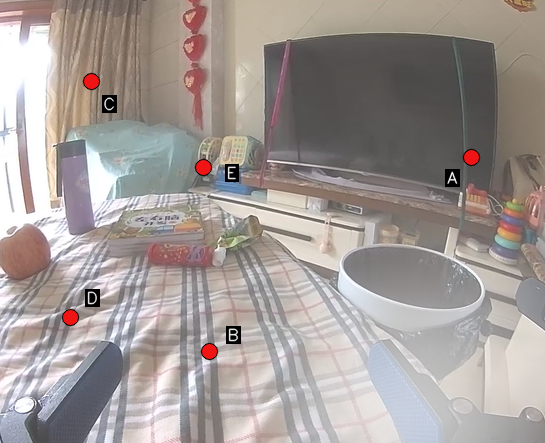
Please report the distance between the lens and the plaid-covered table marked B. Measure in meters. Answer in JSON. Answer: {"value_m": 0.244}
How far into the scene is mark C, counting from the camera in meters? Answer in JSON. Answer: {"value_m": 2.034}
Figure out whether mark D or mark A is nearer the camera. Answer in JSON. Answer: {"value": "mark D"}
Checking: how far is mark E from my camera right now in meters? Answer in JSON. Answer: {"value_m": 1.902}
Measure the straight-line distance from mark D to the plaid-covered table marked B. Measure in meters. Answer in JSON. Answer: {"value_m": 0.164}
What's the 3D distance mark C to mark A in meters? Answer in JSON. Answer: {"value_m": 2.702}
